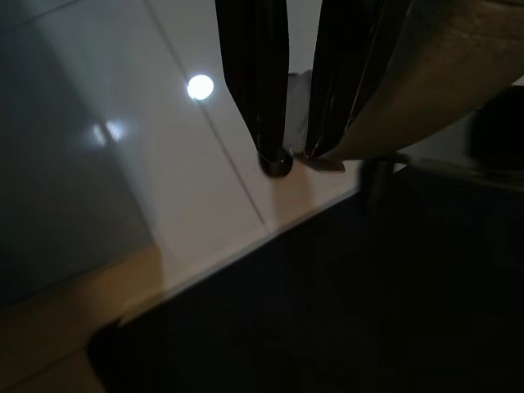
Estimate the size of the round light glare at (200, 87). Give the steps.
Physical span ≈ 5.5 cm
Edges: (200, 74), (200, 101)
Span in pixels = 101 - 74 = 27 px
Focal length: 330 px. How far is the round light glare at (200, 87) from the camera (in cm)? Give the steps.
Distance = focal length × physical span / span in pixels = 330 × 5.5 / 27 = 67.2 cm
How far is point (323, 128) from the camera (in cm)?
9.0
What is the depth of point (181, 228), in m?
0.655
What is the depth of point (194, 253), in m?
0.653
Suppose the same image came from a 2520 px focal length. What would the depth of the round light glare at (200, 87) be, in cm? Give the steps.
Distance = focal length × physical span / span in pixels = 2520 × 5.5 / 27 = 513.3 cm
